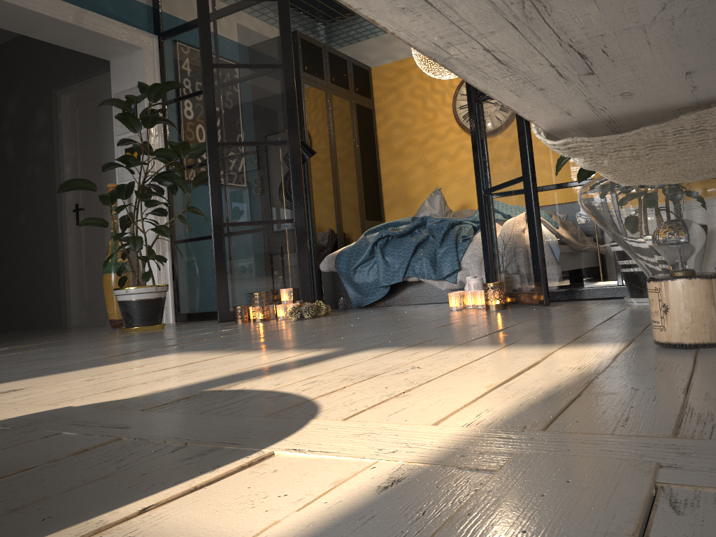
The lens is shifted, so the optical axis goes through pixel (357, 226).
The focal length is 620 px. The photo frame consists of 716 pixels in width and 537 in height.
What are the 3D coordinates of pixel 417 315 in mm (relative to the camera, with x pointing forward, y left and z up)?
(3291, -314, -476)

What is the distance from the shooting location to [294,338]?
8.44 feet

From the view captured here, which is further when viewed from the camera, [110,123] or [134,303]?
[110,123]

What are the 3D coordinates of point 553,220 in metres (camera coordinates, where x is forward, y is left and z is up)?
(3.45, -1.09, 0.03)

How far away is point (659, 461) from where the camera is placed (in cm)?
66

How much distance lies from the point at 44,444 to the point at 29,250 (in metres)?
5.86

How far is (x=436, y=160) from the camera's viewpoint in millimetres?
6713

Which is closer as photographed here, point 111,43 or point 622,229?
point 622,229

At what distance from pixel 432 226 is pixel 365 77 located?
3.04 meters

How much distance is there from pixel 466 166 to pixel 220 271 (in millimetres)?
3303

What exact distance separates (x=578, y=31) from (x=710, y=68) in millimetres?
165

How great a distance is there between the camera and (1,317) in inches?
251

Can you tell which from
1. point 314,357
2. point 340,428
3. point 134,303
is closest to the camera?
point 340,428

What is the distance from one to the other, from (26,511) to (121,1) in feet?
16.2

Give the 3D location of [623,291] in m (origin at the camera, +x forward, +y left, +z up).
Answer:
(3.25, -1.39, -0.34)

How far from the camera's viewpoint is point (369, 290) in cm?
451

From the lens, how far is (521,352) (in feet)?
5.20

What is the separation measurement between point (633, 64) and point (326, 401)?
89cm

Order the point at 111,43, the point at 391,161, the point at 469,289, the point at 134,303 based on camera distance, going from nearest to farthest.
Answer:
the point at 469,289 → the point at 134,303 → the point at 111,43 → the point at 391,161

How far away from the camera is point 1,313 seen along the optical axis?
6384 millimetres

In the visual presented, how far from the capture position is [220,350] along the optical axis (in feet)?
7.57

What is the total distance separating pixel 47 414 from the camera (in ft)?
4.14
